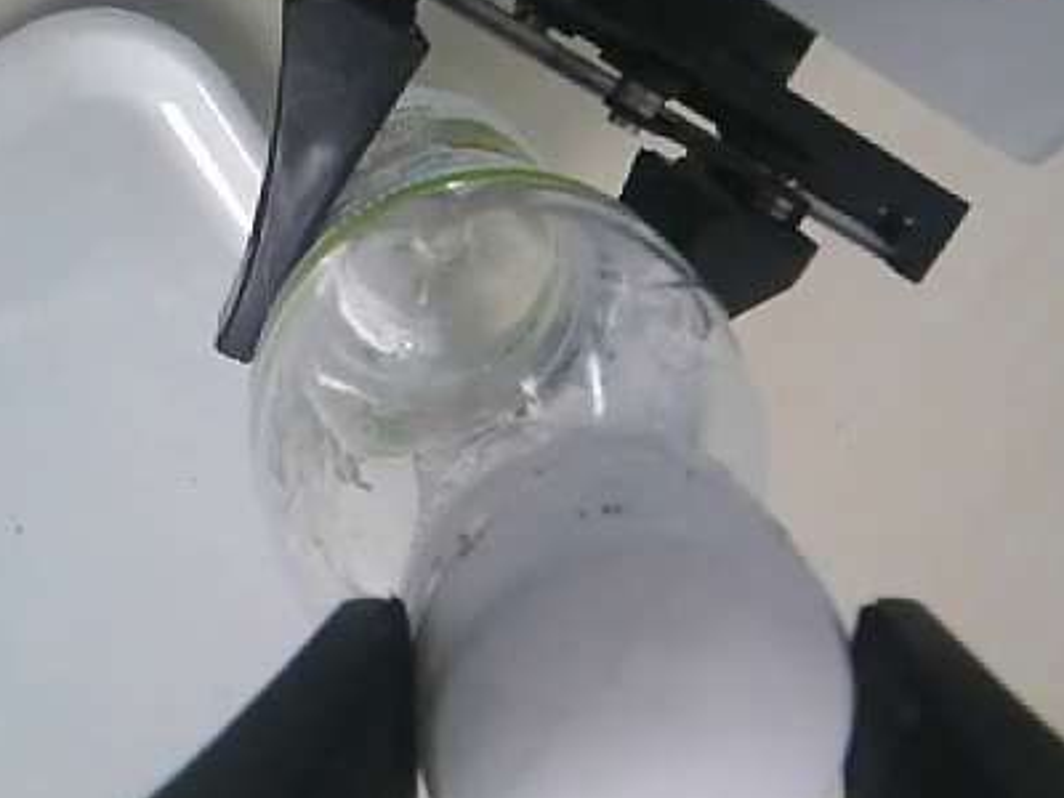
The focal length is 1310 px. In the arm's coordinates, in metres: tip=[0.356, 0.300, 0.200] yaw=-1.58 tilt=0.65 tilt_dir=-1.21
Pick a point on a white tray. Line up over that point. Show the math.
White tray: pixel (22, 623)
Spot straight below the gripper: (636, 705)
Offset right in the image ≈ -0.005 m
Offset up in the image ≈ -0.057 m, after correcting for the viewing angle (in raw pixels, the point is above the landing spot)
Image right, in the arm's axes = (cos(yaw), sin(yaw)) = (cos(-1.58), sin(-1.58)) = (-0.009, -1.000)
Image up, in the arm's axes = (-sin(yaw), cos(yaw)) = (1.000, -0.009)
Move = offset right × image right + offset up × image up = -0.005 × (-0.009, -1.000) + (-0.057) × (1.000, -0.009) = (-0.057, 0.006) m
Target = tip + move = (0.356, 0.300) + (-0.057, 0.006) = (0.299, 0.306) m
Distance to move = √((-0.057)² + 0.006²) = 0.057 m
Lined up before moving (within 0.02 m)? 0.057 ≥ 0.02, so no
